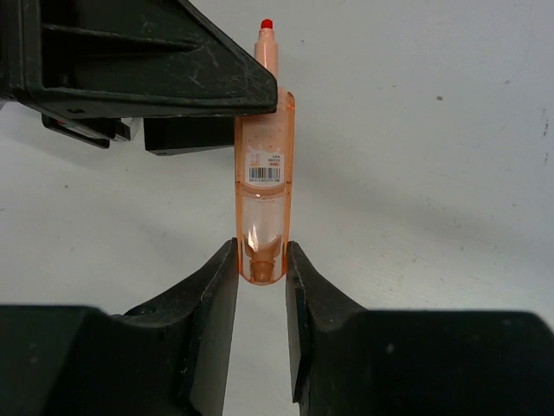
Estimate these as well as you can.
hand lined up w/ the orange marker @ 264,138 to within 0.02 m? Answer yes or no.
no

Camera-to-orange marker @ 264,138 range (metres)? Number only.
0.143

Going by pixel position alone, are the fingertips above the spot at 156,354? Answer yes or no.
yes

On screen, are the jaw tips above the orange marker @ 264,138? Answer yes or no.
no

